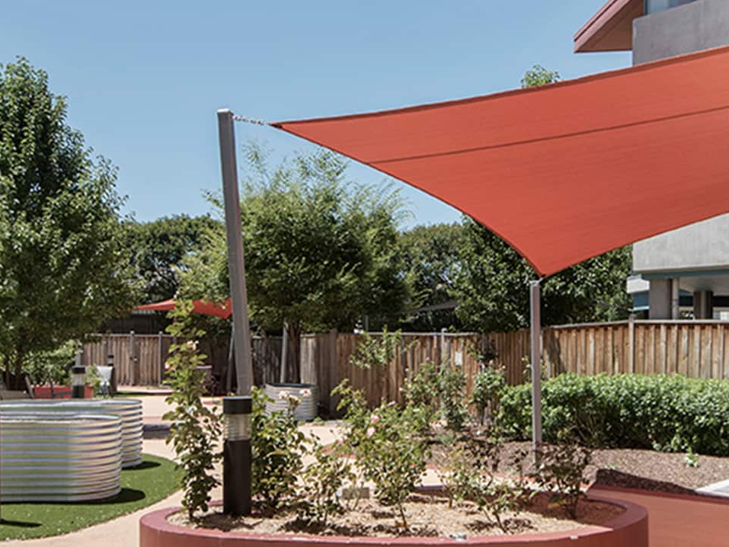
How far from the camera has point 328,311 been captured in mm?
21127

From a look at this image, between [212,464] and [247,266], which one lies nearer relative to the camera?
[212,464]

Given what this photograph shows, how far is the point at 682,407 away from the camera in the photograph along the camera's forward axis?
11876 mm

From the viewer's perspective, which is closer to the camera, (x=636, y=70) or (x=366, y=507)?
(x=636, y=70)

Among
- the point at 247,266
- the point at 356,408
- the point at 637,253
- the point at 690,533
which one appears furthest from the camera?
the point at 247,266

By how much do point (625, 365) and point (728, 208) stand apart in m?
6.71

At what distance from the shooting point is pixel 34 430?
960 centimetres

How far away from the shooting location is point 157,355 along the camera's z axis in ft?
96.2

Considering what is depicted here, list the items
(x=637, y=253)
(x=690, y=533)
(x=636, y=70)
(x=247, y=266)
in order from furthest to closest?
(x=247, y=266) → (x=637, y=253) → (x=690, y=533) → (x=636, y=70)

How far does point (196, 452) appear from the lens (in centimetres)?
606

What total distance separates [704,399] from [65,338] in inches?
379

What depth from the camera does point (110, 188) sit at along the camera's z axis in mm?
16269

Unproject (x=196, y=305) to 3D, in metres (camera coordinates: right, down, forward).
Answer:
(-3.35, 0.63, 21.41)

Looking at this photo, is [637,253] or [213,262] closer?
[637,253]

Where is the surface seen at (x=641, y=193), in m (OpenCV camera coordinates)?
(1.95, -0.56, 7.12)

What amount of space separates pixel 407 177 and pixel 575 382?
280 inches

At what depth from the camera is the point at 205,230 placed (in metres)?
25.0

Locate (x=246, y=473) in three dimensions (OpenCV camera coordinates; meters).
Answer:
(-0.66, 1.14, 6.08)

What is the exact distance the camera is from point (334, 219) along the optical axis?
835 inches

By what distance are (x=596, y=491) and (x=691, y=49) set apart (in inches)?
303

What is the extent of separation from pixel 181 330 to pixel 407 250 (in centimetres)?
2563

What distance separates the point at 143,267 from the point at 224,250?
29606mm

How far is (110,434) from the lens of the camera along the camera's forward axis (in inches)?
389
